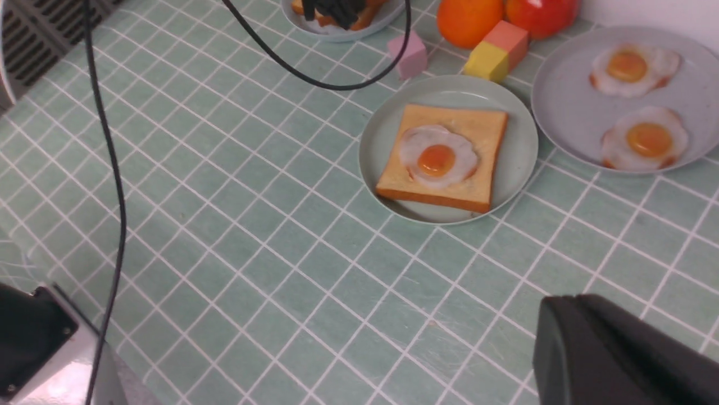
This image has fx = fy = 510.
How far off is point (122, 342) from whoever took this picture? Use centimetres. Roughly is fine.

Its depth is about 53 cm.

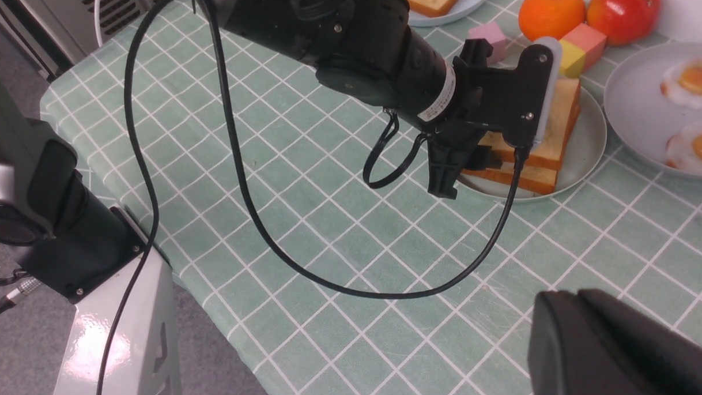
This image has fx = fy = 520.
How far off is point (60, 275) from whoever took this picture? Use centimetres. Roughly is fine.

Its depth is about 54 cm.

